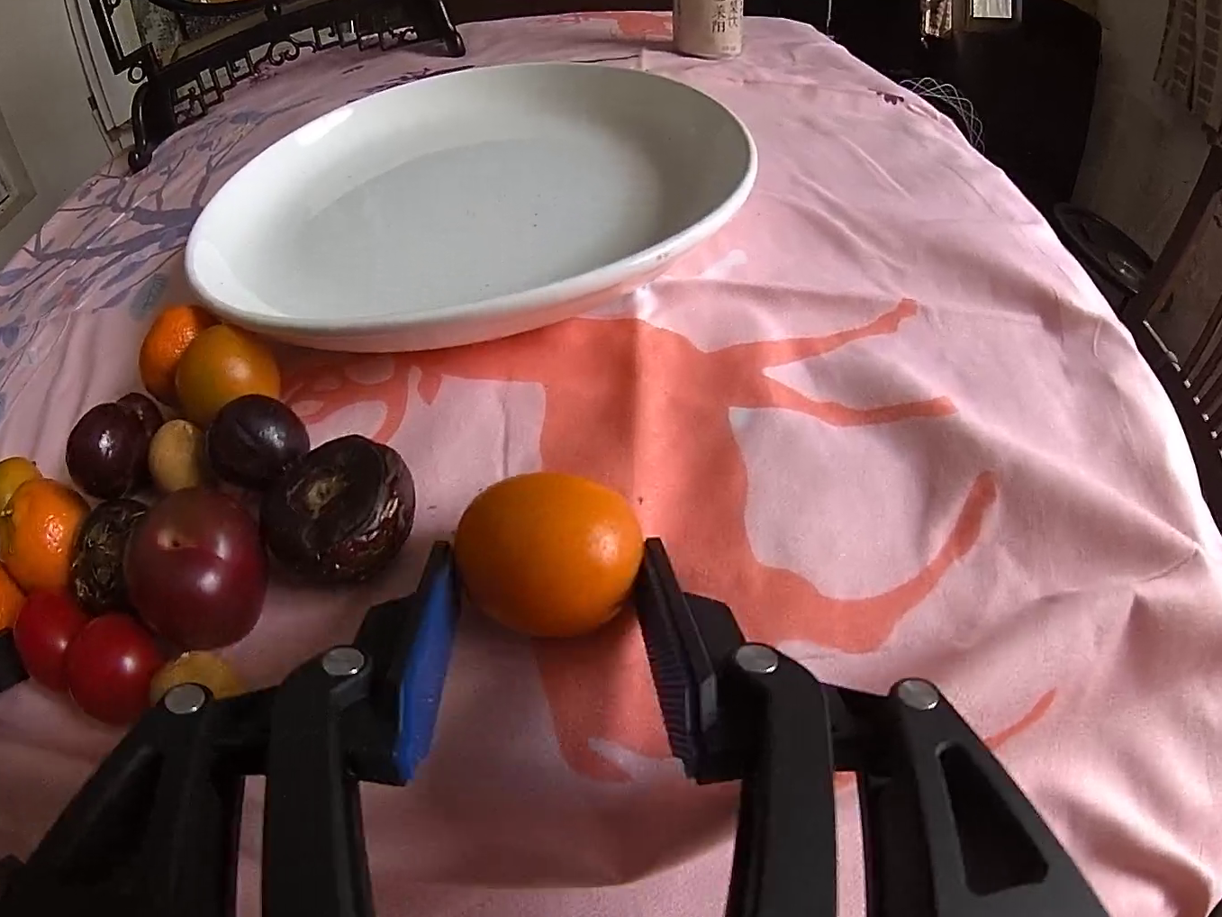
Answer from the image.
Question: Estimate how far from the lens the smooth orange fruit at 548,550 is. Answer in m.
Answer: 0.104 metres

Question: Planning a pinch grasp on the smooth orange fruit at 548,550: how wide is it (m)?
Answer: 0.038 metres

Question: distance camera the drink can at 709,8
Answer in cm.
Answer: 37.1 centimetres

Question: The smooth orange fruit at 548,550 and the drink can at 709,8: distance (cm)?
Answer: 48.4 centimetres

